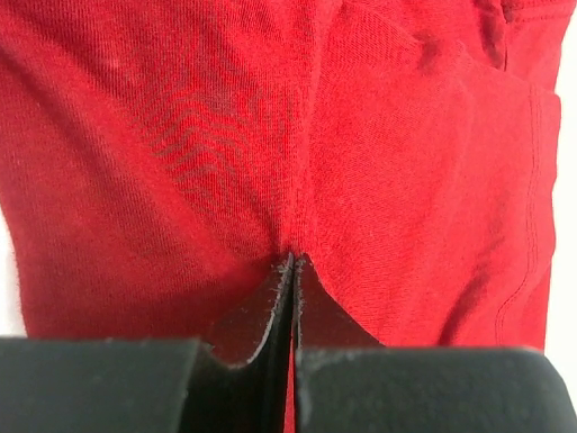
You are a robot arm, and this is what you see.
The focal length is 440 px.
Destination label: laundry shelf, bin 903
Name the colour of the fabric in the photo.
The fabric is red.

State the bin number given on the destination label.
Bin 903

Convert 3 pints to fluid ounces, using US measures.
48 US fluid ounces

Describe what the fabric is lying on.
The fabric is lying on a white surface.

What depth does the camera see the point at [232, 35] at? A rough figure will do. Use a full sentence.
The picture puts the point at [232, 35] at a depth of 13 cm.

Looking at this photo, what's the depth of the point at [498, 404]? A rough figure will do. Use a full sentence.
The camera's distance to the point at [498, 404] comes out to 3 cm.

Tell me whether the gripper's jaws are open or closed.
The gripper's jaws look closed, with their tips together.

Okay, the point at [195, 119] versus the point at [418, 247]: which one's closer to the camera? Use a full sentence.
Of the point at [195, 119] and the point at [418, 247], the shallower in depth is the point at [195, 119].

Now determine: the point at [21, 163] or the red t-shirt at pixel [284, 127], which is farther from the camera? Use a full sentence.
For the point at [21, 163] versus the red t-shirt at pixel [284, 127], the deeper object is the red t-shirt at pixel [284, 127].

